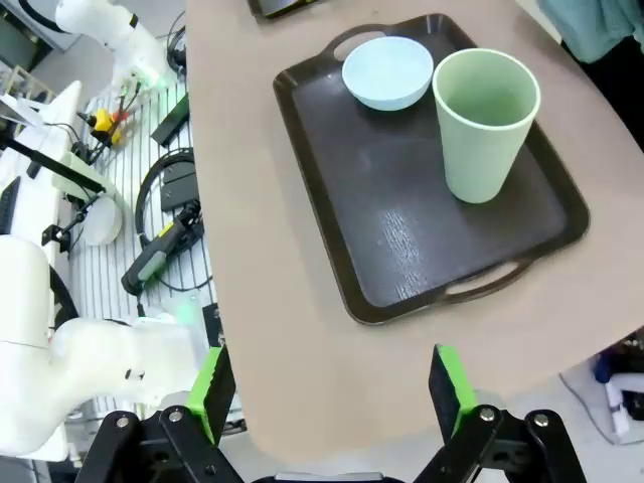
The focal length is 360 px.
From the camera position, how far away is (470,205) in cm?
38.4

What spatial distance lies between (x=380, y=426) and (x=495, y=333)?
0.15m

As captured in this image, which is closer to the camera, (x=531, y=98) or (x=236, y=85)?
(x=531, y=98)

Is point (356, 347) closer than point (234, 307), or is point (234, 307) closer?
point (356, 347)

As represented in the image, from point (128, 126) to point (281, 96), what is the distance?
612mm

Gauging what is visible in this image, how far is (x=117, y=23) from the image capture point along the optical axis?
2.189 feet

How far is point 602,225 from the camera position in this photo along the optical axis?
1.099 feet

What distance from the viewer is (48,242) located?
29.38 inches

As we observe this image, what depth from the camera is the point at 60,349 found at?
343mm

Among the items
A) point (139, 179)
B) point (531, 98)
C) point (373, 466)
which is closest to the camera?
point (531, 98)

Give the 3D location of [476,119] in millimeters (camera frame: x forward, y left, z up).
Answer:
(328, -152, 133)

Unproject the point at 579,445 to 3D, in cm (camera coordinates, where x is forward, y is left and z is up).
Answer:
(91.9, -88.2, -67.0)

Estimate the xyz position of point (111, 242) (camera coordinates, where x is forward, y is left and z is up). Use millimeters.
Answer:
(720, 476, 23)

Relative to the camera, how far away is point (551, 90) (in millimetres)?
396

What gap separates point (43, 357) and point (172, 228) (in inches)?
14.39

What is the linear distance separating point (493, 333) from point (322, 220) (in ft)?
0.73

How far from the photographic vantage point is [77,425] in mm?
610

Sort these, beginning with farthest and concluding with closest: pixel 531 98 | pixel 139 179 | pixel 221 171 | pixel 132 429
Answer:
1. pixel 139 179
2. pixel 221 171
3. pixel 531 98
4. pixel 132 429

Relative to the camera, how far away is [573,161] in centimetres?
36.5

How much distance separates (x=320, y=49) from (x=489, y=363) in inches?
20.12

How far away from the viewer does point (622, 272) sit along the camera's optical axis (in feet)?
1.03

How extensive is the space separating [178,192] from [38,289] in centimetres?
40.7

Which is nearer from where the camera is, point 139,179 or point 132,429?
point 132,429
